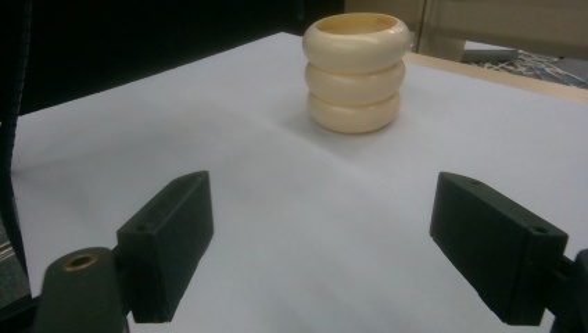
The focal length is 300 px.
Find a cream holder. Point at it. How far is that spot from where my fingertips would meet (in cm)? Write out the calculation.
Where the fingertips would meet: at (317, 184), depth: about 11.2 cm
Cream holder: at (355, 43), depth: about 25.9 cm
Ahead = object depth - fingertip depth = 25.9 - 11.2 = 14.7 cm
Right of the fingertips: about 4.4 cm
Down from the fingertips: about -11.2 cm
Straight-line distance = sqrt(ahead^2 + right^2 + down^2) = sqrt(14.7^2 + 4.4^2 + (-11.2)^2) = 19.0 cm
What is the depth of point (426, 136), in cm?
30.5
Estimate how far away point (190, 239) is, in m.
0.083
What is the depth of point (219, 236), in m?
0.226
